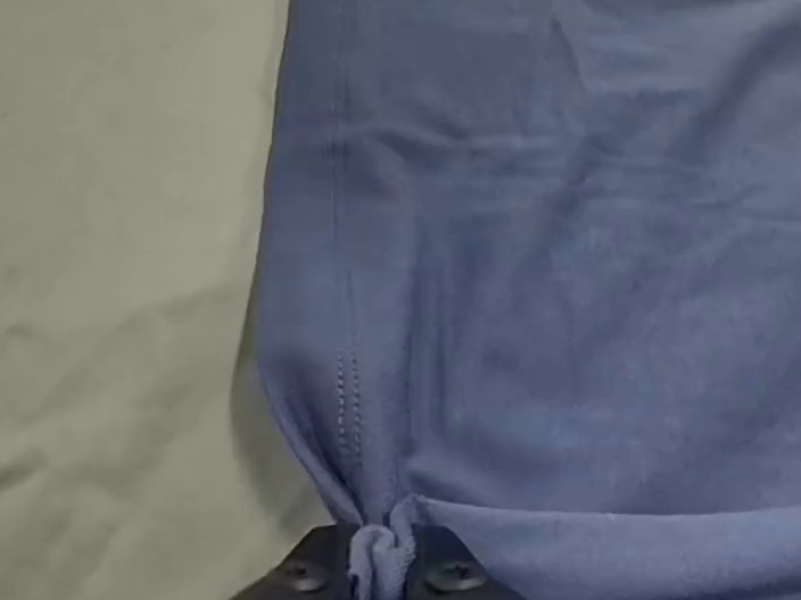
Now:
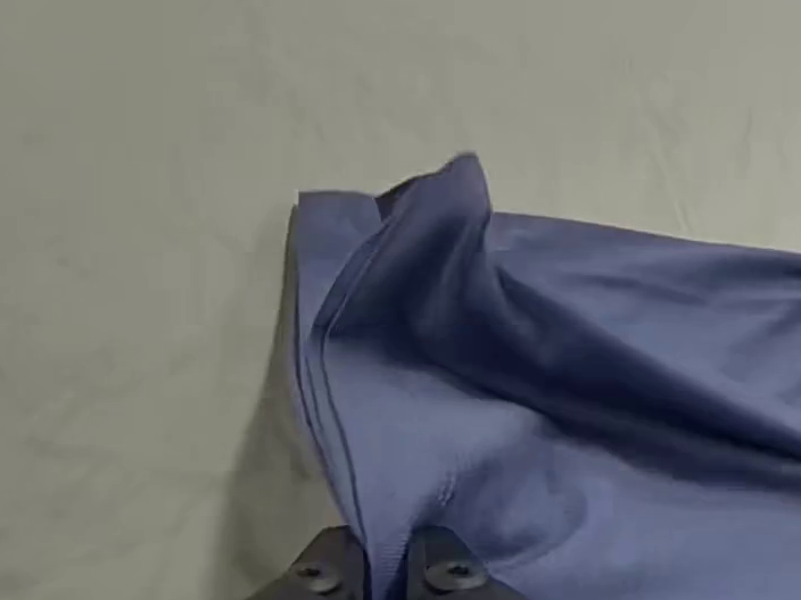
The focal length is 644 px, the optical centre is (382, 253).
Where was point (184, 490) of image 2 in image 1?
[175, 13]
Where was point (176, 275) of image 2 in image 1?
out of view
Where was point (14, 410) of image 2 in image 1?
out of view
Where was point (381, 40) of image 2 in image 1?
out of view
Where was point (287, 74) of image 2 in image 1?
out of view
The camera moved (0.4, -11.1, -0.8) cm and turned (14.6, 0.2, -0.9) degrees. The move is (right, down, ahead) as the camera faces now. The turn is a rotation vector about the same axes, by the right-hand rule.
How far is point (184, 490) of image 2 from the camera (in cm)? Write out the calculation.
Same point in image 1: (175, 13)
Lens distortion: too large to triangulate
Depth by eye: about 21.1 cm
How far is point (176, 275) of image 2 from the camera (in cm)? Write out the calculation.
Same point in image 1: out of view, so can't triangulate
Depth by eye: about 28.0 cm
